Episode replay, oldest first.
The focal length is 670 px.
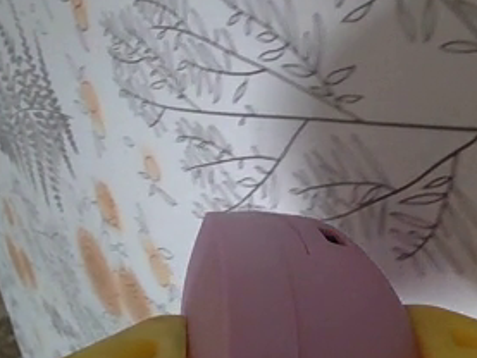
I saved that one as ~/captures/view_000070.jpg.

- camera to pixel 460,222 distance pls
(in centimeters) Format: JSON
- {"result_cm": 9.9}
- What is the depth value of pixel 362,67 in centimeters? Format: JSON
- {"result_cm": 10.4}
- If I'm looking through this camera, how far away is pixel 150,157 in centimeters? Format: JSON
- {"result_cm": 19.7}
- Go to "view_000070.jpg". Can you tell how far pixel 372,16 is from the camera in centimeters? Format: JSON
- {"result_cm": 9.8}
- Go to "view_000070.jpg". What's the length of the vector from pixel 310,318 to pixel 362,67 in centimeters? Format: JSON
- {"result_cm": 4.3}
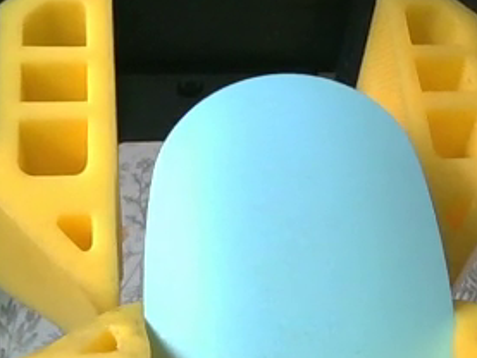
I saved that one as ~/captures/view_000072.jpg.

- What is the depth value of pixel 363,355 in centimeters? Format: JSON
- {"result_cm": 8.2}
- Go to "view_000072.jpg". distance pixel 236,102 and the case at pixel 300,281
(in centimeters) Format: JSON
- {"result_cm": 2.9}
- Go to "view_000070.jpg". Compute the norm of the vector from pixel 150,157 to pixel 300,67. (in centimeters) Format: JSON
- {"result_cm": 8.8}
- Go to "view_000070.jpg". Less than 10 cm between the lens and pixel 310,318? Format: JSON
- {"result": true}
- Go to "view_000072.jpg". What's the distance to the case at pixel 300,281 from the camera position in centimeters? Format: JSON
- {"result_cm": 8.5}
